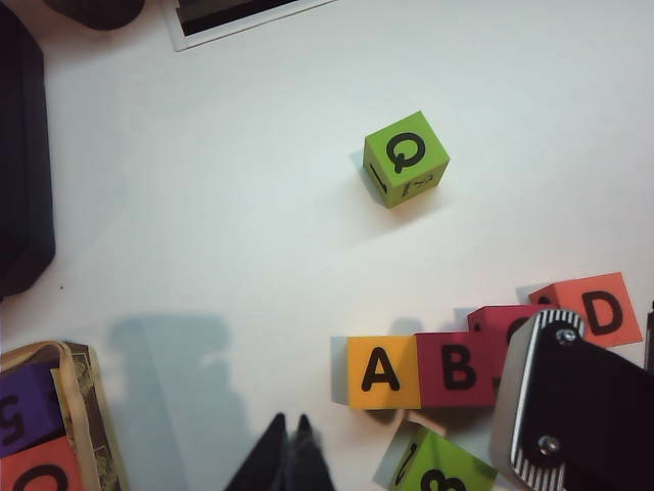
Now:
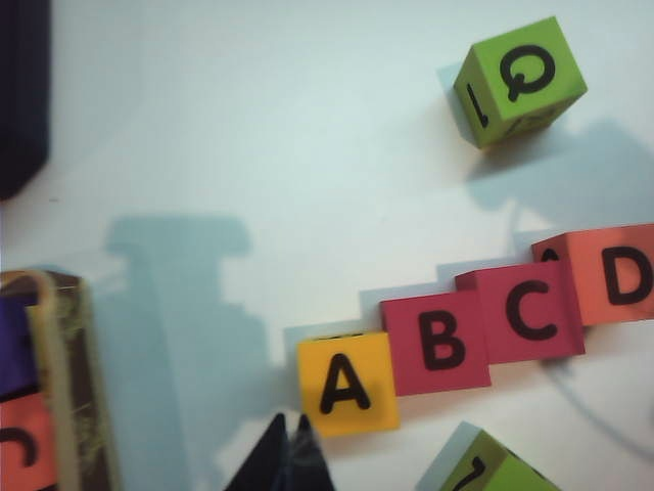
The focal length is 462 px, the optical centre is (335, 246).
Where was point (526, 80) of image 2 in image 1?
[406, 157]
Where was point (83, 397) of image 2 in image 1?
[99, 440]
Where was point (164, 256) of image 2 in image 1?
[154, 320]
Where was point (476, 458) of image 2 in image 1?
[413, 444]
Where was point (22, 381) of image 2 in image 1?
[50, 427]
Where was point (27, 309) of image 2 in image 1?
[52, 371]
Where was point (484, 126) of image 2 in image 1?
[386, 192]
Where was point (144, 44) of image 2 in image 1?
[126, 160]
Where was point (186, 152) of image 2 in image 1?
[165, 237]
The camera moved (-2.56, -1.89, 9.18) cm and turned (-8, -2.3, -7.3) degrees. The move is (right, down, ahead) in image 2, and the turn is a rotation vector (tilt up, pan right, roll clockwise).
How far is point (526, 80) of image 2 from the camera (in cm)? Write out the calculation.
Match in image 1: (406, 157)
Lens distortion: small
Without the rotation = (406, 157) rotated by (8, 2.3, 7.3) degrees = (444, 99)
Parallax in x = 444 - 526 = -82 px
Pixels from centre = 444 - 335 = 109 px
Depth = (focal length · move right - pixels from centre · move ahead) / parallax = (462 · (-2.56) - 109 · 9.18) / (-82) = (-1182.72 - 1000.62) / (-82) = -2183.34 / (-82) = 26.6 cm
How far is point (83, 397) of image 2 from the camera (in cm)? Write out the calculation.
Match in image 1: (99, 440)
Lens distortion: small
Without the rotation = (99, 440) rotated by (8, 2.3, 7.3) degrees = (114, 337)
Parallax in y = 337 - 397 = -60 px
Pixels from centre = 337 - 246 = 91 px
Depth = (focal length · move down - pixels from centre · move ahead) / parallax = (462 · (-1.89) - 91 · 9.18) / (-60) = (-873.18 - 835.38) / (-60) = -1708.56 / (-60) = 28.5 cm
